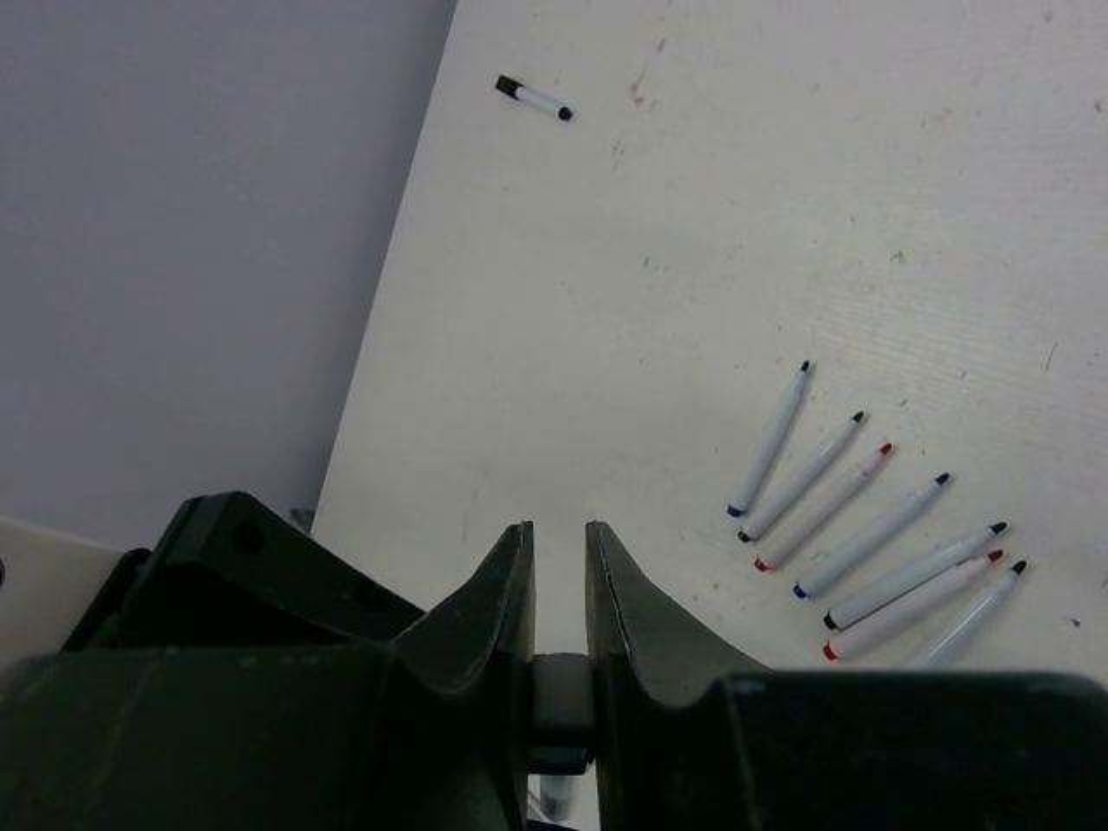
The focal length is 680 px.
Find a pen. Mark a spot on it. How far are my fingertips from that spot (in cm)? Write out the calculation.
Where the fingertips would meet: at (561, 508), depth: about 14.9 cm
Pen: at (852, 553), depth: about 30.9 cm
Ahead = object depth - fingertip depth = 30.9 - 14.9 = 16.0 cm
Right of the fingertips: about 13.1 cm
Down from the fingertips: about 4.0 cm
Total distance = sqrt(ahead^2 + right^2 + down^2) = sqrt(16.0^2 + 13.1^2 + 4.0^2) = 21.1 cm
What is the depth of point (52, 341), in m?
0.58
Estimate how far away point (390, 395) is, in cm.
65.1
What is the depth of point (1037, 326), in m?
0.27
